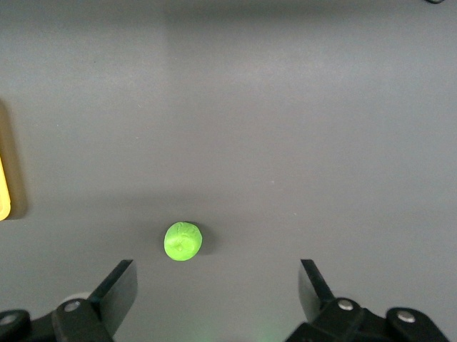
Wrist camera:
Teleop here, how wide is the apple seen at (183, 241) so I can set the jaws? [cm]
7.7 centimetres

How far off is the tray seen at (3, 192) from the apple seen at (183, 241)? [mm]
384 millimetres

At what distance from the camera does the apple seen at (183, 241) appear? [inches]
21.3 inches

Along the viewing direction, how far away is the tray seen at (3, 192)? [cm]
56.2 centimetres

